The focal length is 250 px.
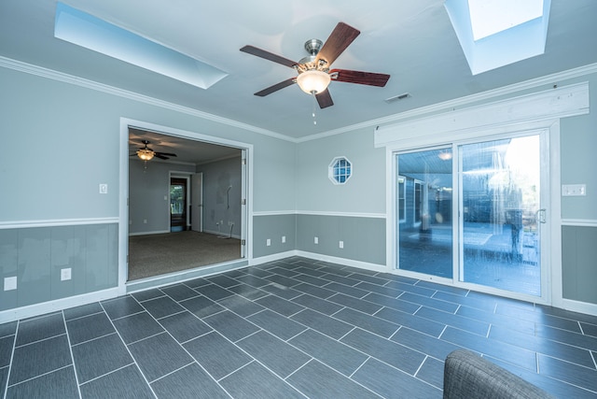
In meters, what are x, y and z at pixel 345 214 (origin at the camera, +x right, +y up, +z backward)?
(0.86, -0.27, -4.55)

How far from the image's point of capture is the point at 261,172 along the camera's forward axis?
15.4 ft

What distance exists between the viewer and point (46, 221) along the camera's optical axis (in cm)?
259

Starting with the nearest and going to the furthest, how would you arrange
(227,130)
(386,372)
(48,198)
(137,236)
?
(386,372)
(48,198)
(227,130)
(137,236)

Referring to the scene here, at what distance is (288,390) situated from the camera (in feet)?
5.14

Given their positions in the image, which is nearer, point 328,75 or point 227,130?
point 328,75

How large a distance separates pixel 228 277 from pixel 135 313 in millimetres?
1349

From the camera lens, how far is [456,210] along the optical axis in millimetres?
3404

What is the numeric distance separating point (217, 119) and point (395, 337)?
3.76 metres

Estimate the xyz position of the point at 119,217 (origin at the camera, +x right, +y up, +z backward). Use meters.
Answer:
(-2.17, -0.22, -3.03)

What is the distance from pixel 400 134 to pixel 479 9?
1.72m

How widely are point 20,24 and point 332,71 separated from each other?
246 cm

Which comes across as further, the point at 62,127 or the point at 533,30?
the point at 62,127

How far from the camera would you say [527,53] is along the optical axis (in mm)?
2346

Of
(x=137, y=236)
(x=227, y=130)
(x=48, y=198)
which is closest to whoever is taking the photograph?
(x=48, y=198)

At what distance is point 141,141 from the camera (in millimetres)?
5801

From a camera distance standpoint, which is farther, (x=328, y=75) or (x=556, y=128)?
(x=556, y=128)

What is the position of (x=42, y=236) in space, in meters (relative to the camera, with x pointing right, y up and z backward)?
(-2.65, -0.39, -2.57)

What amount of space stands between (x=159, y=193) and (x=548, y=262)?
933cm

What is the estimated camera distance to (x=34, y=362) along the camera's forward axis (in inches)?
71.5

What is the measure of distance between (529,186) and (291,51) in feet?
10.2

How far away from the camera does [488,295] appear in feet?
10.0

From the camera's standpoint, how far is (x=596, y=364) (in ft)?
5.87
